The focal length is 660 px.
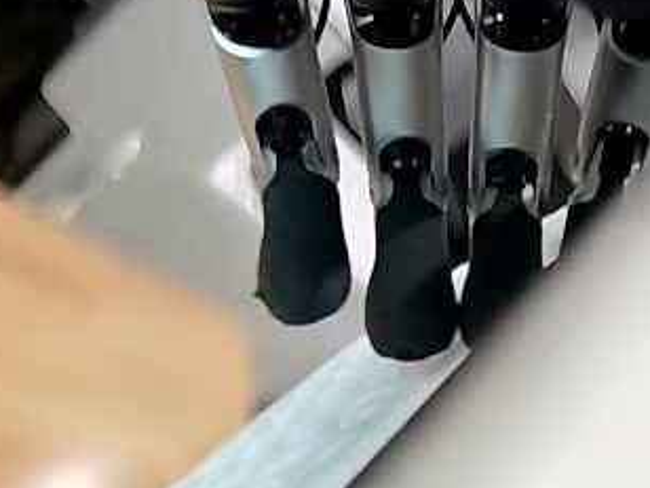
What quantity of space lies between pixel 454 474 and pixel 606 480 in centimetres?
1.3

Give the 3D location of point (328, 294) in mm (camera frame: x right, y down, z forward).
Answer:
(1, 9, 113)

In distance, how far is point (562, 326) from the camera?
60mm

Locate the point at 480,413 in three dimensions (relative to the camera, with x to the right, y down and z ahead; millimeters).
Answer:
(14, 15, 57)

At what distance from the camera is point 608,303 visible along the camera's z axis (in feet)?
0.197

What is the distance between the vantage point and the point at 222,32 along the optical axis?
0.106 metres

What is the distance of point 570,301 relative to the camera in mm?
62

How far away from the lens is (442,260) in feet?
0.363

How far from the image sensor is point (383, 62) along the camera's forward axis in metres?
0.114

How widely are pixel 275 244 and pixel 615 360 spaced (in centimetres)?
6.8

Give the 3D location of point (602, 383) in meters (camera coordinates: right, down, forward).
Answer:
(0.025, 0.013, 0.056)

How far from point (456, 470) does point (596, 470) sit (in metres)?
0.012

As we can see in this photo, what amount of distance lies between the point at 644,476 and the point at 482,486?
14mm

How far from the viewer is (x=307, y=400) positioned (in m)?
0.131

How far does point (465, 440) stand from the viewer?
56 millimetres

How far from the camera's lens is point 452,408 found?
6.0cm
